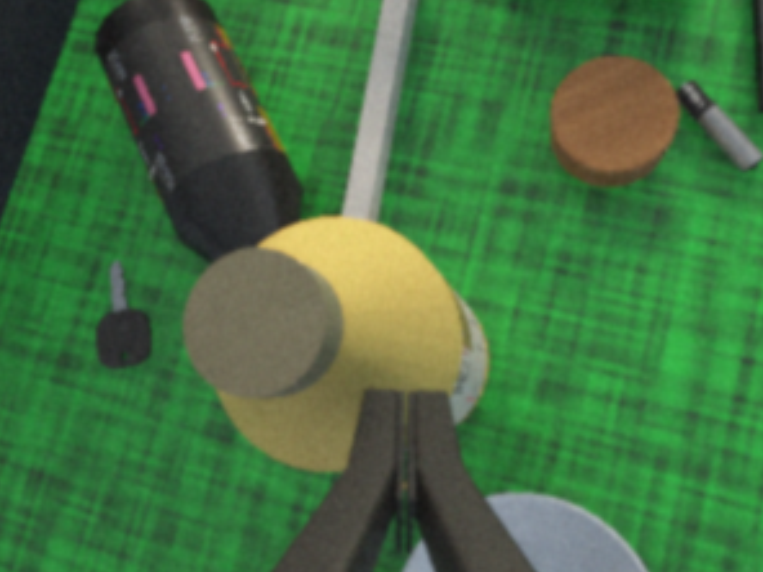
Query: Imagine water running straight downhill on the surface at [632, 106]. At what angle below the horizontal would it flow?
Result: ~0 degrees
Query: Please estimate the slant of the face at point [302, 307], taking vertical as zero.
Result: ~90 degrees
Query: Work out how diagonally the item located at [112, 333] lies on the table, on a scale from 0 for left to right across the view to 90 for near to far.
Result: ~81 degrees
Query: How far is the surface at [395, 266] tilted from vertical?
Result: ~32 degrees
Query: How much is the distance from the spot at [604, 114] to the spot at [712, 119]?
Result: ~4.6 centimetres
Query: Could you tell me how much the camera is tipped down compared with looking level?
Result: ~75 degrees
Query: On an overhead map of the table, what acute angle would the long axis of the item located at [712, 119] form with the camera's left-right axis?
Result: ~55 degrees
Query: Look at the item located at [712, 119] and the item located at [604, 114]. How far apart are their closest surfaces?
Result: ~0.4 centimetres
